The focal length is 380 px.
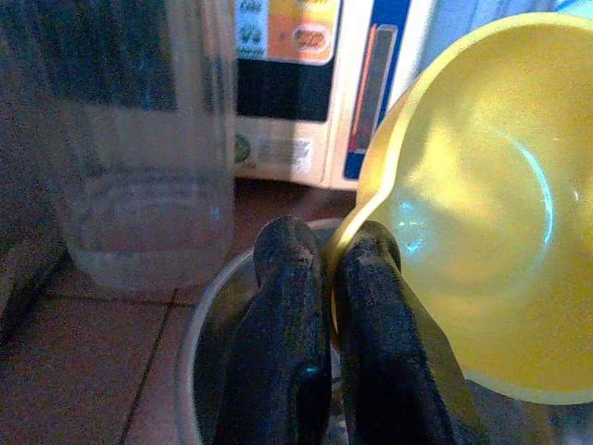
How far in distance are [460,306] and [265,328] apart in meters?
0.108

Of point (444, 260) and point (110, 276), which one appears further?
point (110, 276)

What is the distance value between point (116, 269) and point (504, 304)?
7.08 inches

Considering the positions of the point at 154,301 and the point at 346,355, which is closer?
the point at 346,355

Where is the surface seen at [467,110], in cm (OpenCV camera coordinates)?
(6.4, -4.2, 14.1)

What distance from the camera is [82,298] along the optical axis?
185mm

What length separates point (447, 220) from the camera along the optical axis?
0.490 feet

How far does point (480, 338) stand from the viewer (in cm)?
13.4

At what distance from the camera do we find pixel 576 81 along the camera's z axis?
123 mm

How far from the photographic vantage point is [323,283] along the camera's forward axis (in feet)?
0.244

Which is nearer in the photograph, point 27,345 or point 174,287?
point 27,345

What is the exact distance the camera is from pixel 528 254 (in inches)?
5.93

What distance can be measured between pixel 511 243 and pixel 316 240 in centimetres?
10.2

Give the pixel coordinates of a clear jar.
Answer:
[140,138]

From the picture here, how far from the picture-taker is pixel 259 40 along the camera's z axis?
0.633 feet

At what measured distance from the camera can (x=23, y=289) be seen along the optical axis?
0.161m

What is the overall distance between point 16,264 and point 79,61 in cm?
8.6

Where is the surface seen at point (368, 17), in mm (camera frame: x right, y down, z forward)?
(34, -102, 186)
